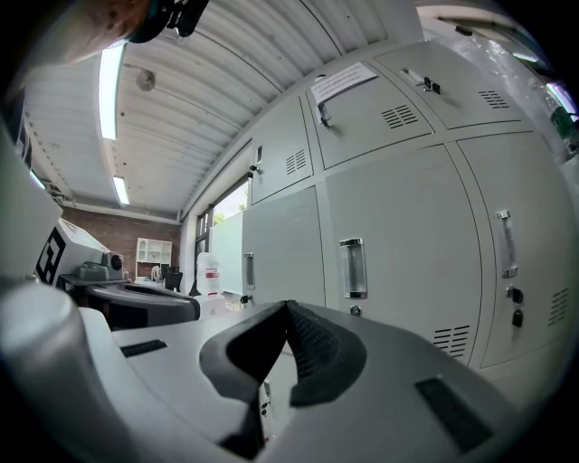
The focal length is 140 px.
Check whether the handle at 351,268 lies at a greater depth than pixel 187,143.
no
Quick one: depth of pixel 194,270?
around 3019 millimeters
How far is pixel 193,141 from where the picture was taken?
around 1528 millimeters
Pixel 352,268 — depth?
around 237 millimeters
